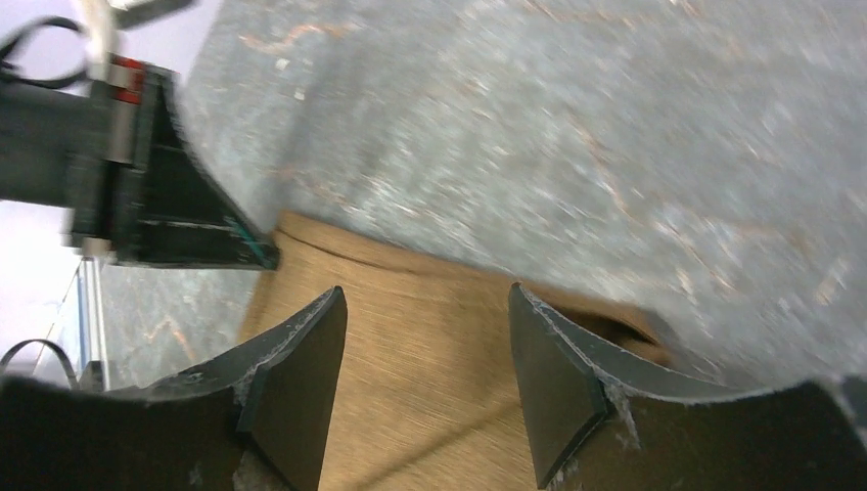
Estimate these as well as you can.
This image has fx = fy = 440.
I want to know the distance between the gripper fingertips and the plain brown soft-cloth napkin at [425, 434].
6.9 cm from the fingertips.
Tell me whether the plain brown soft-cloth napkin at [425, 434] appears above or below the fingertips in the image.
The plain brown soft-cloth napkin at [425, 434] appears below the fingertips in the image.
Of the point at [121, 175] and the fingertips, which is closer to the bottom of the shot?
The fingertips are nearer the bottom of the shot than the point at [121, 175].
